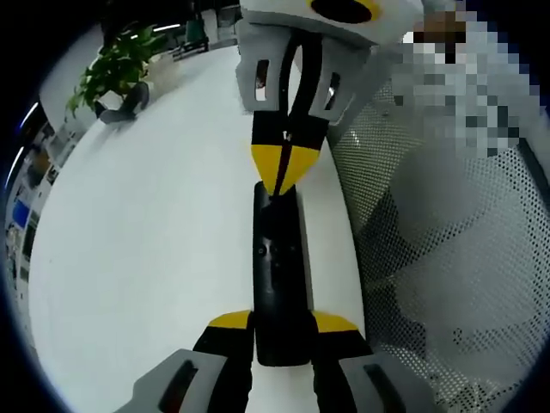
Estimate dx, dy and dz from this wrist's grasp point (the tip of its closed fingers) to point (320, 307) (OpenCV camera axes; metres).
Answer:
(0.031, 0.017, 0.005)

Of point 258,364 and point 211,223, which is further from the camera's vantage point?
point 211,223

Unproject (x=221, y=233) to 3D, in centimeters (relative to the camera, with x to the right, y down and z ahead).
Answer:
(-5.8, 1.1, 16.0)

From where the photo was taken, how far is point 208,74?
1.318 ft

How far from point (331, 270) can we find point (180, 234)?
146 mm

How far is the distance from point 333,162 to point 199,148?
0.580ft

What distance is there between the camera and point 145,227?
16.3 cm

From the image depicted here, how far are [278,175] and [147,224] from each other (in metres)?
0.159

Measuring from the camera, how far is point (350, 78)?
0.088 m

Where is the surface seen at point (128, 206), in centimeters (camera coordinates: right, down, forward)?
(-21.1, -2.1, 17.8)

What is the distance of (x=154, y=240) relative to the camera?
15.6cm

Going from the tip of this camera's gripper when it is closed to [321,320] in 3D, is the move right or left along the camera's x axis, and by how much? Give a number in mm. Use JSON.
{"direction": "right", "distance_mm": 25}

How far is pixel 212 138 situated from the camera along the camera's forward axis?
0.224 meters

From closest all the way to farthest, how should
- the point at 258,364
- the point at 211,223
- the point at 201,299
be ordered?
the point at 258,364 → the point at 201,299 → the point at 211,223

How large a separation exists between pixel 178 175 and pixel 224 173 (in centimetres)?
6.5

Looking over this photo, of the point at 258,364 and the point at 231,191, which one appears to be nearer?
the point at 258,364

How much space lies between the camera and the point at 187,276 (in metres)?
0.141

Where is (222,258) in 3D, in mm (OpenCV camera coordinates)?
(-54, 32, 149)

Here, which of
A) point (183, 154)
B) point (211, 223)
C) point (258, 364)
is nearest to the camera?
point (258, 364)

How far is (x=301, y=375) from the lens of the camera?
0.102 meters

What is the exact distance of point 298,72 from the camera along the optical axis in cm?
34.9

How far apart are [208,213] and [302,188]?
0.319ft

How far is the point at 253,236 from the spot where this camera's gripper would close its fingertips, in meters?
0.049

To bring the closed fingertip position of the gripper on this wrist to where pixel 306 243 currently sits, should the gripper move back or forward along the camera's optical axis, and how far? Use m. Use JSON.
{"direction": "forward", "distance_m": 0.027}

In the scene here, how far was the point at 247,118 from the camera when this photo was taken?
0.243 meters

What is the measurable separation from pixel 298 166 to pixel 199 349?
14.0cm

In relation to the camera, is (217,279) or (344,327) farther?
(217,279)
